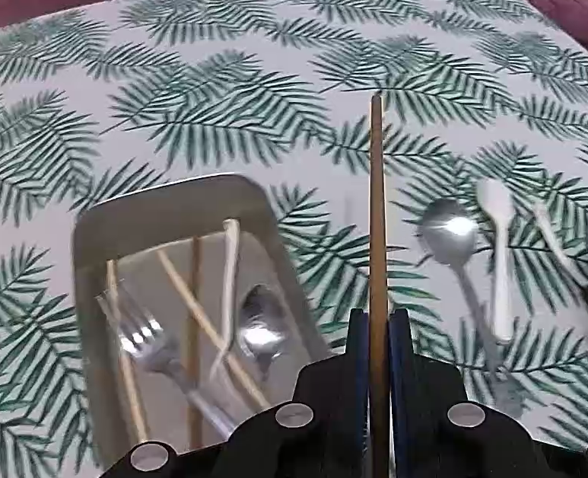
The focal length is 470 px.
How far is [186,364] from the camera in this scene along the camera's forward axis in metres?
0.268

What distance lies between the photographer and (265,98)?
1.403 ft

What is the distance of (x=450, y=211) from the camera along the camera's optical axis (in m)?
0.319

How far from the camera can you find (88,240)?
0.275 meters

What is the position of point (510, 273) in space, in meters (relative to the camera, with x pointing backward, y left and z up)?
(-0.312, -0.155, -0.027)

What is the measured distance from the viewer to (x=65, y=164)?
0.370 metres

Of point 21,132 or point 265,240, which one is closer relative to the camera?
point 265,240

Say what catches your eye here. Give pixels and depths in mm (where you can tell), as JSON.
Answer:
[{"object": "fork", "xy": [145, 336], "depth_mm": 278}, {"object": "grey tray", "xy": [94, 223], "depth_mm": 275}, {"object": "leaf-print tablecloth", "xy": [38, 85], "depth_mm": 443}, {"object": "brown chopstick", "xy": [376, 223]}, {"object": "steel spoon", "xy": [258, 326], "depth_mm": 282}]

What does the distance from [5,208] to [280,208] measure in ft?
0.771

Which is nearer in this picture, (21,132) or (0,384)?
(0,384)

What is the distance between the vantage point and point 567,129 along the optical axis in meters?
0.423

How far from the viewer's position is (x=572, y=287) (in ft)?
0.994

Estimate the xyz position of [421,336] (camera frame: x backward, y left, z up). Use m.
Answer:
(-0.285, -0.079, -0.063)

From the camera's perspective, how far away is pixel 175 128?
0.398m

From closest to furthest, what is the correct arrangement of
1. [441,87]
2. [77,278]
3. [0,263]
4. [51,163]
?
[77,278], [0,263], [51,163], [441,87]

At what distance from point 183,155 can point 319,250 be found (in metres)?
0.144

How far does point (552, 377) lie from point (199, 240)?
10.01 inches

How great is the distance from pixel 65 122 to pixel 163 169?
133 millimetres
